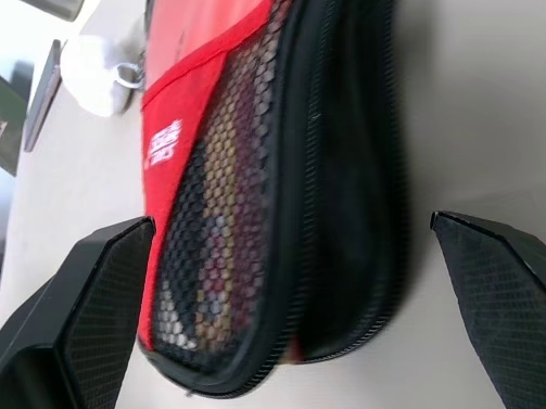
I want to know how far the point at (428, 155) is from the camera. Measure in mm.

The point at (428, 155) sits about 122 millimetres away.

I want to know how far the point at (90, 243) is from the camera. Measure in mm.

The point at (90, 243) sits about 77 millimetres away.

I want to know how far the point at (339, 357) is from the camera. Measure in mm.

The point at (339, 357) sits about 130 millimetres away.

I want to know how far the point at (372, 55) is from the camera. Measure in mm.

The point at (372, 55) sits about 126 millimetres away.

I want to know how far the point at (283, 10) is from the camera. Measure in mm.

The point at (283, 10) sits about 115 millimetres away.

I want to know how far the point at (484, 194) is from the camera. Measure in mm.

The point at (484, 194) sits about 109 millimetres away.

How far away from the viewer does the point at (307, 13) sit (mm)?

Approximately 110 millimetres.

